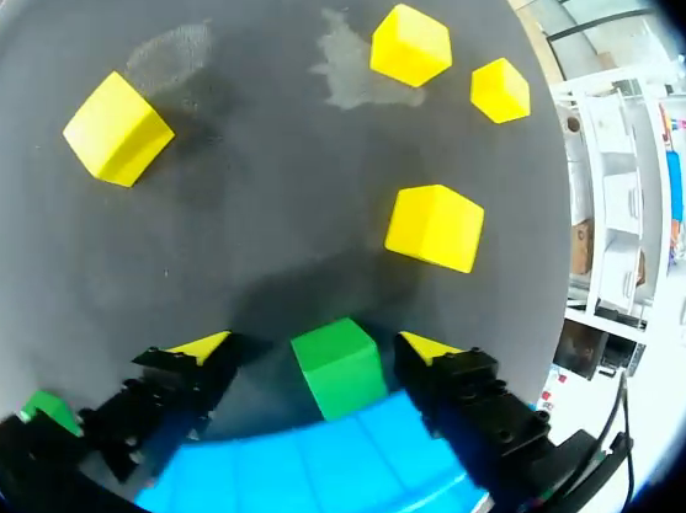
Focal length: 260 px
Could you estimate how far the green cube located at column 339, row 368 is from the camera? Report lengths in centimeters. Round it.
9
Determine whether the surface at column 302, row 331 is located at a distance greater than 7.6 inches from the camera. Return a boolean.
False
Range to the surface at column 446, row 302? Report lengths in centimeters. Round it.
14
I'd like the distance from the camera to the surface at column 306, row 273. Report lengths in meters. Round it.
0.11
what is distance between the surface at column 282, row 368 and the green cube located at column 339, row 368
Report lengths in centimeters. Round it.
4
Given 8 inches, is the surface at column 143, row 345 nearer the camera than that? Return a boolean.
True
